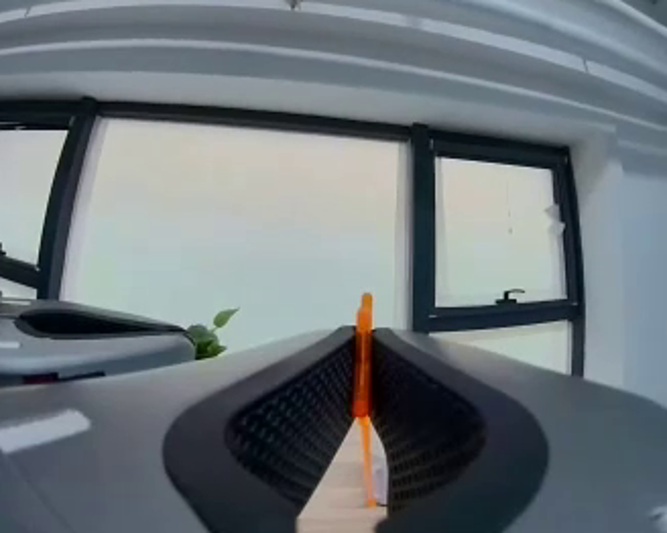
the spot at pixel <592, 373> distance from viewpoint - 3.9 feet
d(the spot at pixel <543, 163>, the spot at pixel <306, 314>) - 4.6 feet
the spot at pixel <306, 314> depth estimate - 4.3 feet
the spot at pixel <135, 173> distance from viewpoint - 4.2 feet
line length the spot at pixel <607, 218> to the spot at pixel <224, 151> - 5.9 feet
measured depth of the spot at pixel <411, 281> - 4.1 feet
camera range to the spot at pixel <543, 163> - 4.3 feet
